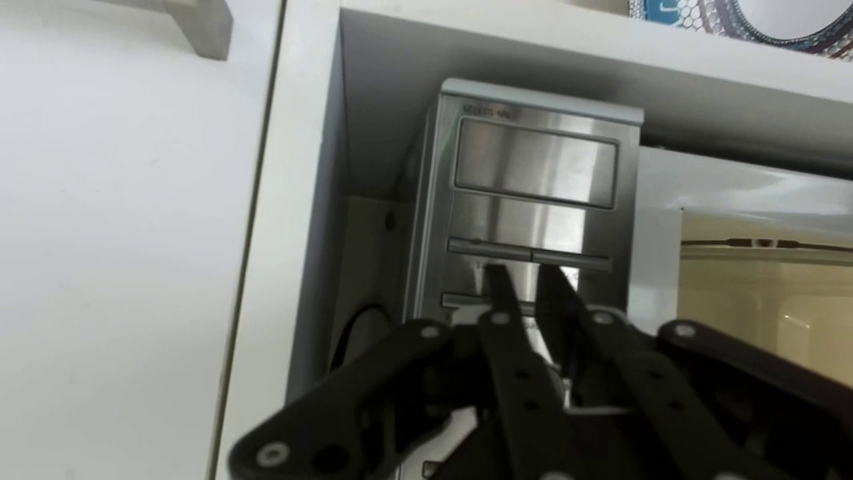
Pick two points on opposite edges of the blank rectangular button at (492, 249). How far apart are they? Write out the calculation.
Actual size ≈ 3.3 cm
Edge pixels: (448, 244), (531, 255)
Apparent size = √((531 - 448)² + (255 - 244)²) = 84 px
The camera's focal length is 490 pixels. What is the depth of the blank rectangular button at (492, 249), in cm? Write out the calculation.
Depth = focal length · actual size / apparent size = 490 · 3.3 / 84 = 19.2 cm
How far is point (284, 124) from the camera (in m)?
0.175
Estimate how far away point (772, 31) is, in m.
0.598
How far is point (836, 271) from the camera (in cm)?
39.7
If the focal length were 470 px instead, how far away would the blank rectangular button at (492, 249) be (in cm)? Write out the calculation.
Depth = focal length · actual size / apparent size = 470 · 3.3 / 84 = 18.5 cm
